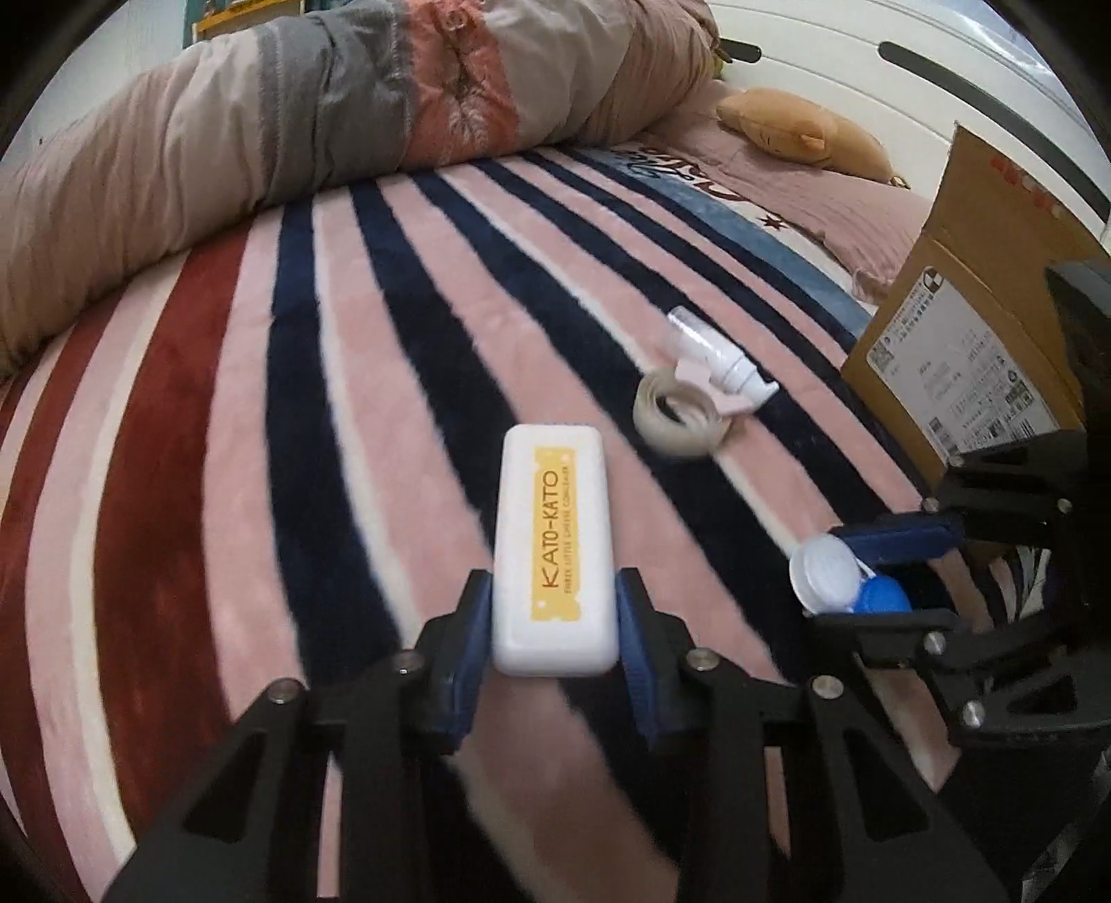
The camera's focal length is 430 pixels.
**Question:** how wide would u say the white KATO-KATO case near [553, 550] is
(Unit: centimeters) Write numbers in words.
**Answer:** three centimetres

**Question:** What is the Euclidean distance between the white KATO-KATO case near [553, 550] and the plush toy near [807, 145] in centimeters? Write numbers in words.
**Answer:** fifty-two centimetres

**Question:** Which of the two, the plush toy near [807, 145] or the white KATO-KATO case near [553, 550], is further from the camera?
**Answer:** the plush toy

